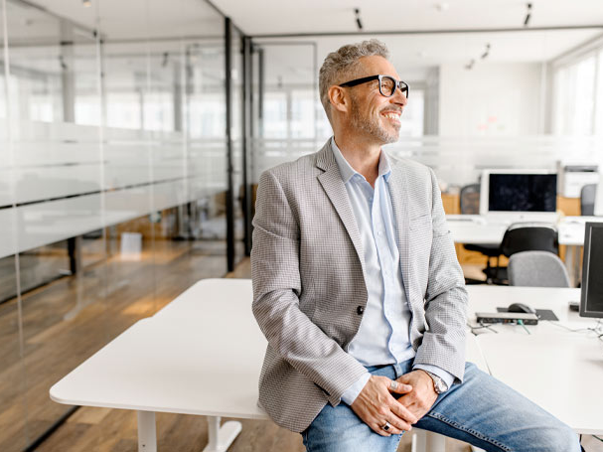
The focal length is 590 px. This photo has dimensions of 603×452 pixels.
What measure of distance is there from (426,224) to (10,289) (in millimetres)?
1880

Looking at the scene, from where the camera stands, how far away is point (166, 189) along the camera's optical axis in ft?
15.4

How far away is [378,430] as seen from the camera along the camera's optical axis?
1.47 metres

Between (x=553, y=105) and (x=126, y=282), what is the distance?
5395 mm

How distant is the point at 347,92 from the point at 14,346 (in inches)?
76.6

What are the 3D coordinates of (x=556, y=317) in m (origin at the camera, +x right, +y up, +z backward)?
(1.02, -0.37, -2.40)

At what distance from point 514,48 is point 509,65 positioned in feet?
0.71

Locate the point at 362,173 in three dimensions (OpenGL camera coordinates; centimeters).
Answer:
(18, 16, -178)

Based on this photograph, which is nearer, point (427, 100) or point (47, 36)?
point (47, 36)

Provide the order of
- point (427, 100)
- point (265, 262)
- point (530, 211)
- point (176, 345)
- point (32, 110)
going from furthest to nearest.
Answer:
point (427, 100) → point (530, 211) → point (32, 110) → point (176, 345) → point (265, 262)

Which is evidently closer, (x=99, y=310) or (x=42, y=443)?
(x=42, y=443)

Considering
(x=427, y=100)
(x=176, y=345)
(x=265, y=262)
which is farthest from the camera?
(x=427, y=100)

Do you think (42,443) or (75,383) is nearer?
(75,383)

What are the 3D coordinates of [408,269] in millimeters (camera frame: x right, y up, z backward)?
(302, -123, -1682)

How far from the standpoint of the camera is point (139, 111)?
159 inches

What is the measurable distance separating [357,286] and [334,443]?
40 centimetres

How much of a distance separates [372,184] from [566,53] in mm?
6286

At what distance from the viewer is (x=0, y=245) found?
8.22 ft

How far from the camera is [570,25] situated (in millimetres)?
6846

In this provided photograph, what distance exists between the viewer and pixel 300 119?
7.48 metres

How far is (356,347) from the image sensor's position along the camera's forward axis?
1633 mm

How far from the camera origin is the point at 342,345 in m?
1.62

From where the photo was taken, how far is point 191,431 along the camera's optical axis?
9.55 feet
